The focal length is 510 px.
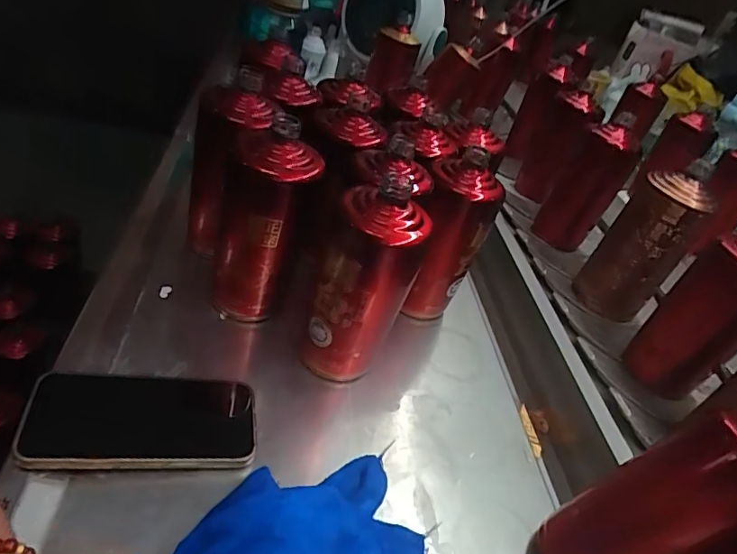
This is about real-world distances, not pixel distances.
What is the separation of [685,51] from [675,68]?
0.126 feet

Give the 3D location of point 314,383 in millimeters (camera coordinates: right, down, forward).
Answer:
(-50, 99, 480)

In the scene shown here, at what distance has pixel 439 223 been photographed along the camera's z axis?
0.515 metres

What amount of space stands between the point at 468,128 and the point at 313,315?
0.999ft

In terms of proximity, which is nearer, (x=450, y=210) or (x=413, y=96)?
(x=450, y=210)

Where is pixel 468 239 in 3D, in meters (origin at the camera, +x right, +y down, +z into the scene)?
(0.101, -0.038, 0.516)

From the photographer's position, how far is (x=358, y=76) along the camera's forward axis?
1.955 feet

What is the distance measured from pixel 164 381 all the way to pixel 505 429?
0.311 m

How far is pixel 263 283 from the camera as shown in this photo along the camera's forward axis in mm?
472

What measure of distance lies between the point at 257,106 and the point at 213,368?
0.234 meters

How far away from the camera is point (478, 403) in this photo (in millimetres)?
506

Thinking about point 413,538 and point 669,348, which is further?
point 669,348

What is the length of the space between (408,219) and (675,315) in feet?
1.047

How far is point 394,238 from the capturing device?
391 mm

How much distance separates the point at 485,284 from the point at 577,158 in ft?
0.908

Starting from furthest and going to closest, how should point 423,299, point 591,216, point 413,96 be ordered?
point 591,216, point 413,96, point 423,299

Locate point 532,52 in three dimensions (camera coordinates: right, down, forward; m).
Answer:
(0.323, -0.443, 1.011)

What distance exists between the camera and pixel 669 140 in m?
0.858

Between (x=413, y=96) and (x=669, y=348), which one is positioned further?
(x=413, y=96)

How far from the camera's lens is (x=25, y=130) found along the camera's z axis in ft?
5.270

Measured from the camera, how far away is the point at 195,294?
507 millimetres

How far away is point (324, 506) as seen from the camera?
33.6 cm

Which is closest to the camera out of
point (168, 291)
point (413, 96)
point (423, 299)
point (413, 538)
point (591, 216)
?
point (413, 538)
